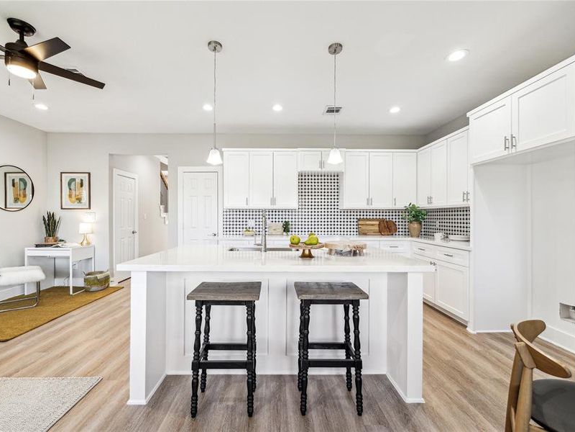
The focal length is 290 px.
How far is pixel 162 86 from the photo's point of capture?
3.26 m

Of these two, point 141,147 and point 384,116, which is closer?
point 384,116

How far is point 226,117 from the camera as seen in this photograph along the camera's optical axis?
429 cm

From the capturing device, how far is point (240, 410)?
190 centimetres

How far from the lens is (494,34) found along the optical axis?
2.33 meters

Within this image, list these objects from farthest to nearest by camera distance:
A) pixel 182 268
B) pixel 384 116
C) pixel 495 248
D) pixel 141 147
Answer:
1. pixel 141 147
2. pixel 384 116
3. pixel 495 248
4. pixel 182 268

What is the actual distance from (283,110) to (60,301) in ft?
13.9

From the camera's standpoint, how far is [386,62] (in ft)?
9.04

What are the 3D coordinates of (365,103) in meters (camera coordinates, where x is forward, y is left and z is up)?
(3.76, -1.01, 1.46)

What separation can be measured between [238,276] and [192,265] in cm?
50

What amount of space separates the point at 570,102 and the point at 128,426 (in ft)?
12.0

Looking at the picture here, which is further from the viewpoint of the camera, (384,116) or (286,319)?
(384,116)

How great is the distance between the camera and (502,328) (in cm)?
325

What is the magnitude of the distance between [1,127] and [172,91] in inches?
119

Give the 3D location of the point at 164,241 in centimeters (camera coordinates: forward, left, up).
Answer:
(803, 344, -71)

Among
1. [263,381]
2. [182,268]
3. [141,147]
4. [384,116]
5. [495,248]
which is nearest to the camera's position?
[182,268]

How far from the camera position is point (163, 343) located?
7.39 ft

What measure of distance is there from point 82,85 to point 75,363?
2.88m

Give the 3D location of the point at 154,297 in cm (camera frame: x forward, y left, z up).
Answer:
(207, 96, -59)

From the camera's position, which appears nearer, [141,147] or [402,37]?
[402,37]

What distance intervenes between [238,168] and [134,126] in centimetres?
184

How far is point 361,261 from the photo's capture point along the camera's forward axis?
82.7 inches

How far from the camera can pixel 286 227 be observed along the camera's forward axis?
4961 mm
